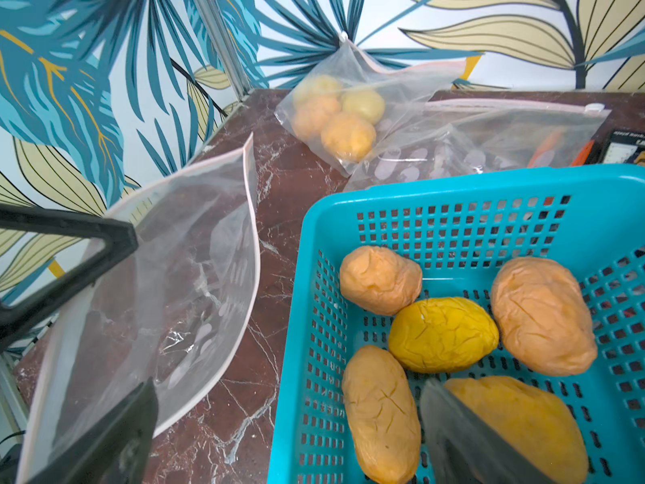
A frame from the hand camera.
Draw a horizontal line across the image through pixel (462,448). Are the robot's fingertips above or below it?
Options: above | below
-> above
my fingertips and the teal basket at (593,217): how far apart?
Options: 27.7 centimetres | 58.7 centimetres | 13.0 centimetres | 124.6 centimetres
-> 27.7 centimetres
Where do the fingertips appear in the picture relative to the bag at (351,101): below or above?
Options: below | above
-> below
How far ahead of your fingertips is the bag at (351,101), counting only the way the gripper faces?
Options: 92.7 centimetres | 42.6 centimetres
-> 42.6 centimetres
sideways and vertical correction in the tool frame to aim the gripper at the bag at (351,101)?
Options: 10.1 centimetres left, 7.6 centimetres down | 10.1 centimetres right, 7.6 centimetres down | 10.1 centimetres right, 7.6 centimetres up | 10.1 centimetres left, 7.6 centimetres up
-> 10.1 centimetres right, 7.6 centimetres up
